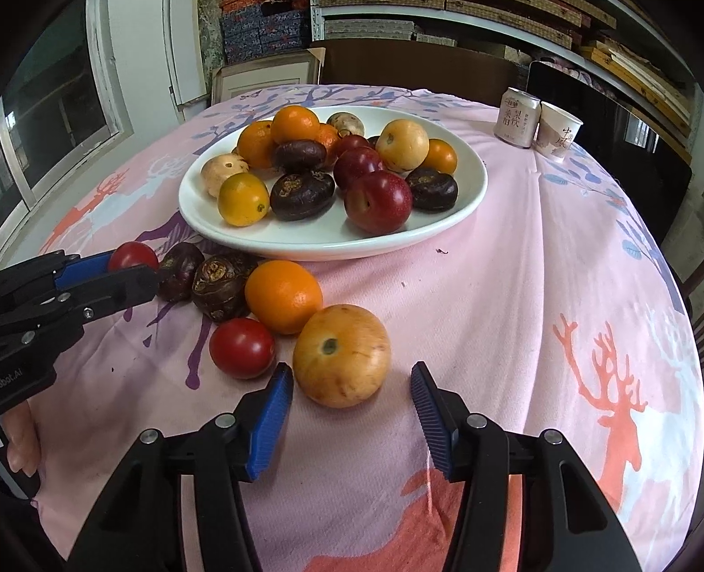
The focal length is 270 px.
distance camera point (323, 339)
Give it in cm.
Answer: 10.5 cm
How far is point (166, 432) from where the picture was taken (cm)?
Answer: 10.0 cm
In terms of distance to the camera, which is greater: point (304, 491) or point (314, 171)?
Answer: point (314, 171)
